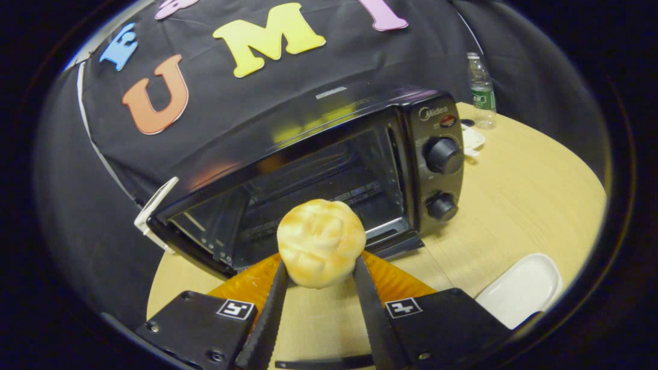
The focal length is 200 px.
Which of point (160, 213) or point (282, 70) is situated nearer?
point (160, 213)

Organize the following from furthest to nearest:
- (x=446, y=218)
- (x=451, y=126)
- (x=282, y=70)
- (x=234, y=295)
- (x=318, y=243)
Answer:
(x=282, y=70) > (x=446, y=218) > (x=451, y=126) > (x=318, y=243) > (x=234, y=295)

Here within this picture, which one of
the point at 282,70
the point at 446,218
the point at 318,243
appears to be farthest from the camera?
the point at 282,70

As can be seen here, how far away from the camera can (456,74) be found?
54.8 centimetres

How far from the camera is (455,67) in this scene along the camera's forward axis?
529 millimetres

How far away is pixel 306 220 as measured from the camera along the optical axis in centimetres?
12.9

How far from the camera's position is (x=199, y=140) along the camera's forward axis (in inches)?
22.56

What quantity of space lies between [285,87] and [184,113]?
15.51 inches

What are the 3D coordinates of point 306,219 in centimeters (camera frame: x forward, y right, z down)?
(13.0, -1.6, 2.7)

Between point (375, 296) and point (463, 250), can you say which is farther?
point (463, 250)

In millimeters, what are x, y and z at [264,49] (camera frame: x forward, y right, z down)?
(487, -221, -543)

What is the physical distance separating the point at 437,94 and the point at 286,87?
58.8cm

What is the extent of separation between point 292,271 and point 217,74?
28.70 inches

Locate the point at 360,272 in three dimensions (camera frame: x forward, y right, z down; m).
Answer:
(0.112, 0.021, 0.065)

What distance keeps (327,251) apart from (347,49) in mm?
725

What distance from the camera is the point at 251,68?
51.4 centimetres

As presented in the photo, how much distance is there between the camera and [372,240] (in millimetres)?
243

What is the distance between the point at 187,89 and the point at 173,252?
628mm

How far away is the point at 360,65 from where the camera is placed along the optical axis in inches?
21.97

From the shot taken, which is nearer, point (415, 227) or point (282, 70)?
point (415, 227)

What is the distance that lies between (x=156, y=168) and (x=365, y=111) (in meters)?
0.793

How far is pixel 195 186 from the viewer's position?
15.5cm

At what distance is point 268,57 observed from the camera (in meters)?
0.508
